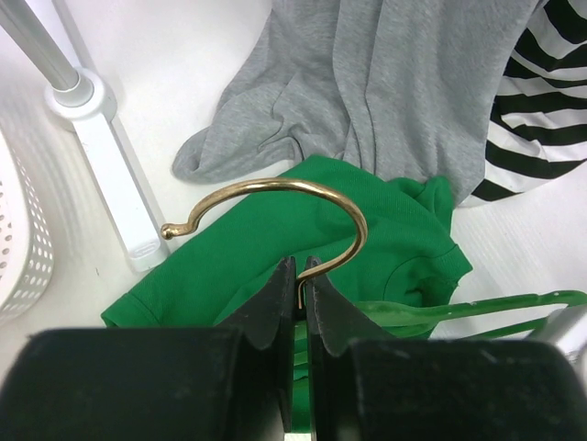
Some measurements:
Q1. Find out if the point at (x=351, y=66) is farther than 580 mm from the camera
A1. Nope.

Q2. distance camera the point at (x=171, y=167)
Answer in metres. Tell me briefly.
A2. The point at (x=171, y=167) sits 0.355 m from the camera.

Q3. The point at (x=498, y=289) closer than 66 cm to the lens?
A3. Yep.

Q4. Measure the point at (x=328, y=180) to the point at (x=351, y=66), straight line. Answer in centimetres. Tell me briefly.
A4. A string stretched from the point at (x=328, y=180) to the point at (x=351, y=66) would measure 10.7 cm.

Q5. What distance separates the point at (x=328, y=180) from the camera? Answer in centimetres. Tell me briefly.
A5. Relative to the camera, the point at (x=328, y=180) sits at a depth of 31.4 cm.

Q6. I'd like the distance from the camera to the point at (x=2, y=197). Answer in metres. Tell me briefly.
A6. The point at (x=2, y=197) is at a depth of 0.328 m.

